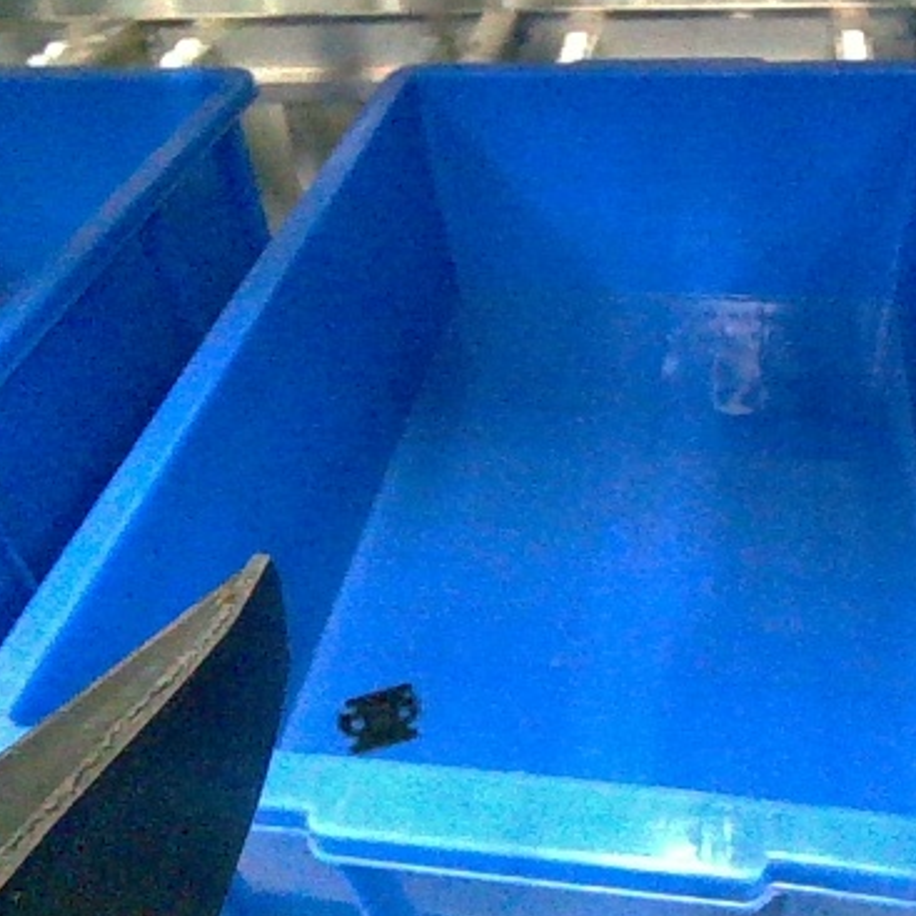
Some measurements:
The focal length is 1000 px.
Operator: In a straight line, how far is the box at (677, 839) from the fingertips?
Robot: I estimate 6.7 in.
